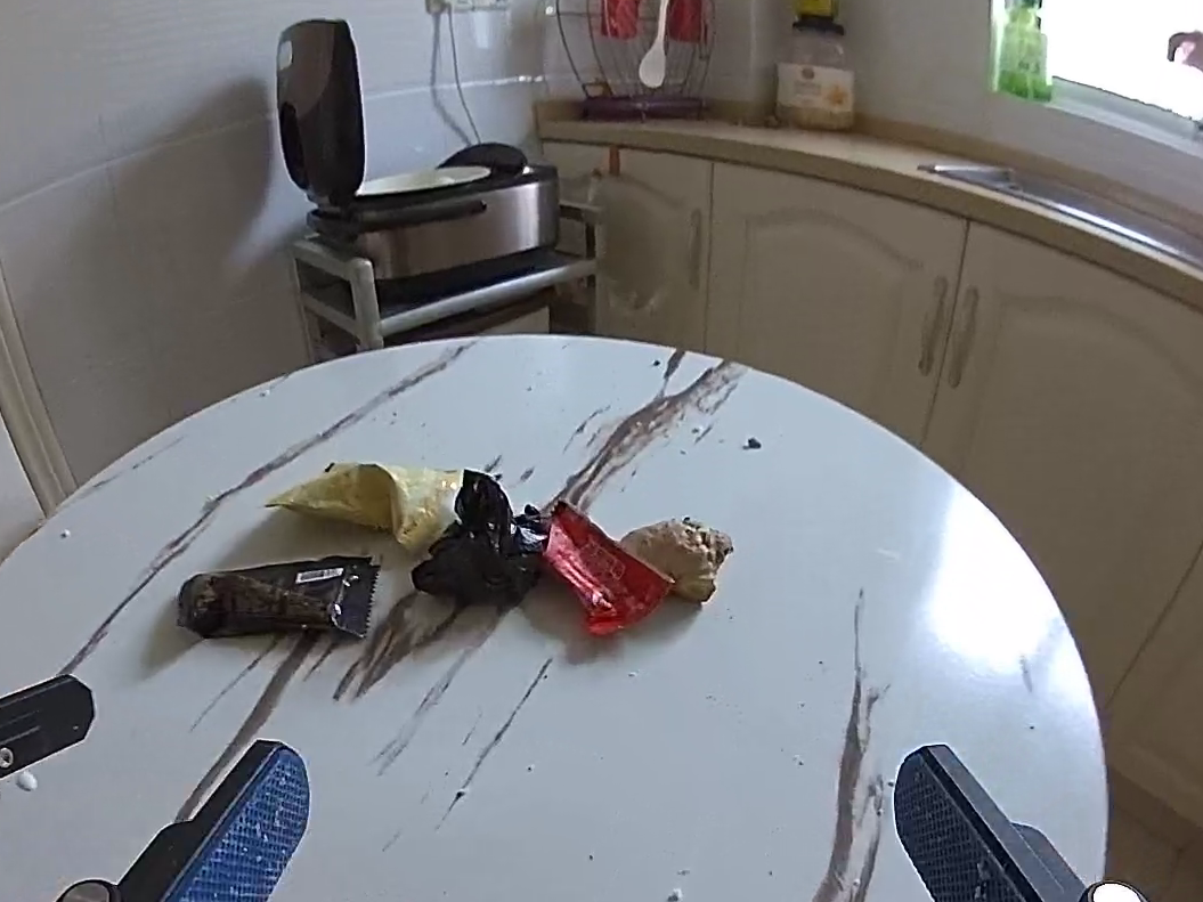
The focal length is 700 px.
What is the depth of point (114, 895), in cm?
6.3
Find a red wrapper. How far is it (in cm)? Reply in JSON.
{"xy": [604, 570], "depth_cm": 26.4}
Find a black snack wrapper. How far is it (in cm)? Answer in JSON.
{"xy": [279, 599], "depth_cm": 24.9}
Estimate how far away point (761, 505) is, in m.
0.31
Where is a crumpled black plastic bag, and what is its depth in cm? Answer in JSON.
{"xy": [485, 555], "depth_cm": 25.0}
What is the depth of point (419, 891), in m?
0.17
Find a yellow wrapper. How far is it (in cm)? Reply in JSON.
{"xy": [371, 498], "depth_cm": 28.8}
